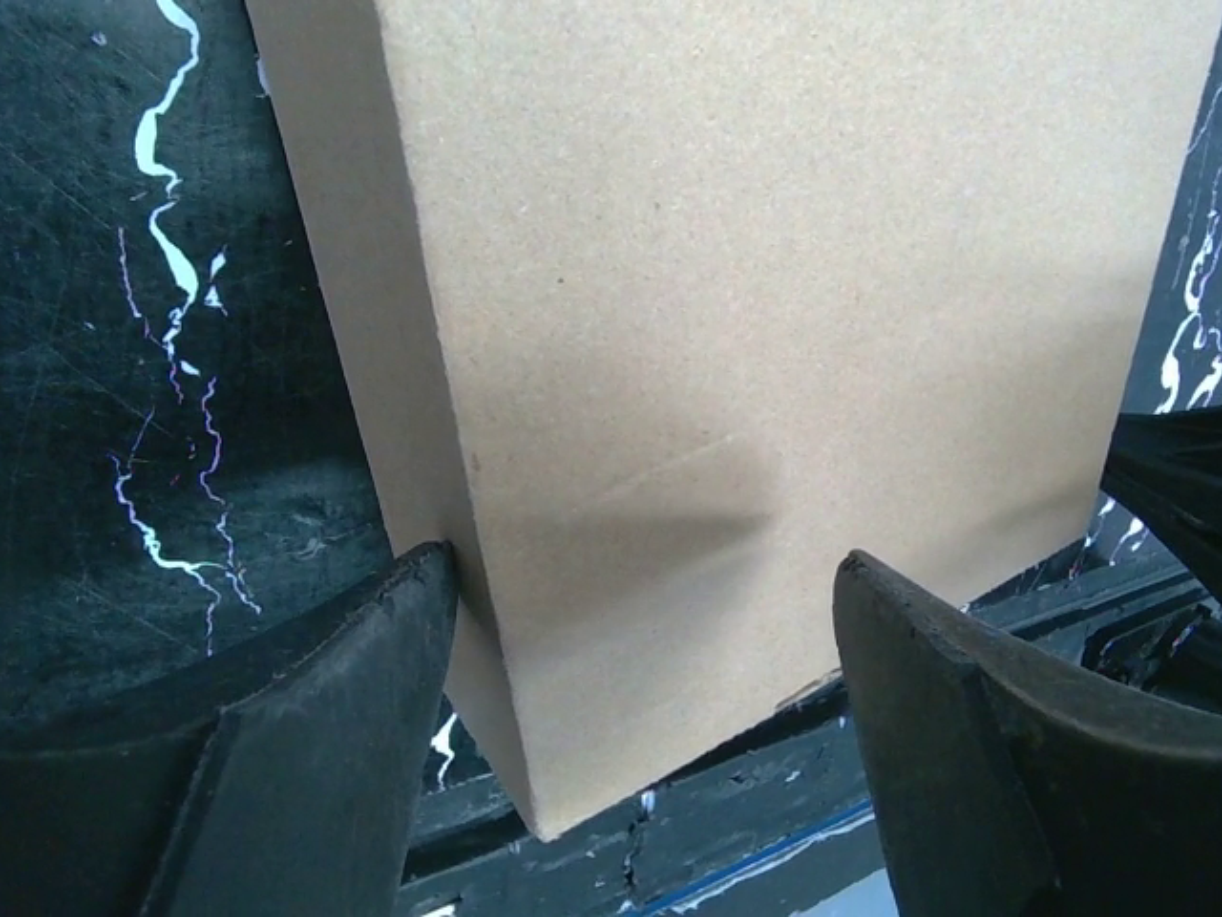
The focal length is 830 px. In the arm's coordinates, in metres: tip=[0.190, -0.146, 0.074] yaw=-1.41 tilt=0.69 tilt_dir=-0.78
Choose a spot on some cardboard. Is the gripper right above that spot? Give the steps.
Cardboard: pixel (734, 239)
Going straight down, the gripper lands at: (642, 564)
Offset right in the image ≈ 0.014 m
Offset up in the image ≈ 0.057 m
Image right, in the arm's axes = (cos(yaw), sin(yaw)) = (cos(-1.41), sin(-1.41)) = (0.160, -0.987)
Image up, in the arm's axes = (-sin(yaw), cos(yaw)) = (0.987, 0.160)
Move = offset right × image right + offset up × image up = 0.014 × (0.160, -0.987) + 0.057 × (0.987, 0.160) = (0.058, -0.005) m
New position = tip + move = (0.190, -0.146) + (0.058, -0.005) = (0.248, -0.151) m
Distance to move = √(0.058² + (-0.005)²) = 0.058 m
Lined up (within 0.02 m)? 0.058 ≥ 0.02, so no
